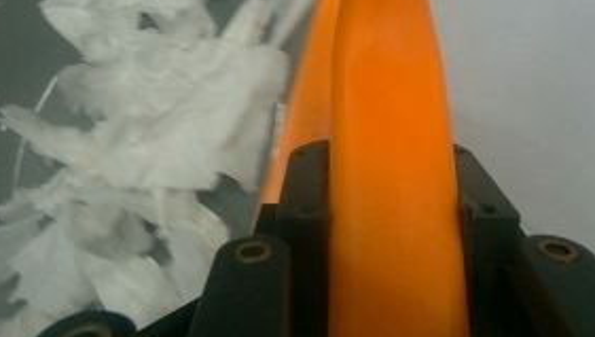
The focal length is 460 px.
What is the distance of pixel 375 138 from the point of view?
86 millimetres

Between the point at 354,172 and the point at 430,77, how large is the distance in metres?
0.03

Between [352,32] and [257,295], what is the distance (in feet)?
0.19

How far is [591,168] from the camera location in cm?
13.8

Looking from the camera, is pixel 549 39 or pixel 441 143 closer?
pixel 441 143

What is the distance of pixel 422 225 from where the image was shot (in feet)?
0.26

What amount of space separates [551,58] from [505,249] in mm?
110

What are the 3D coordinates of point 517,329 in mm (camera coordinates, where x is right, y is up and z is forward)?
(36, -26, 72)

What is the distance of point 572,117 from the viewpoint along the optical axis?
0.480ft

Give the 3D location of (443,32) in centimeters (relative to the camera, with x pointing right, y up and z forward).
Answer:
(5.6, 5.2, 17.1)

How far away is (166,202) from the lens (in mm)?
172

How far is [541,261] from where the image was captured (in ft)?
0.22

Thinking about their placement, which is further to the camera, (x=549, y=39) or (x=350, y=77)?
(x=549, y=39)

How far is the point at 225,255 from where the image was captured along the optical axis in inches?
2.89

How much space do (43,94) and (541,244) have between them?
0.704ft

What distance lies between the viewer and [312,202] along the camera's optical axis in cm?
8.4

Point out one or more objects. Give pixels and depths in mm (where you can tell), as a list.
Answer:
- white paper scraps (151, 143)
- orange brush handle (392, 111): 87 mm

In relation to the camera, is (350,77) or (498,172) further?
(498,172)
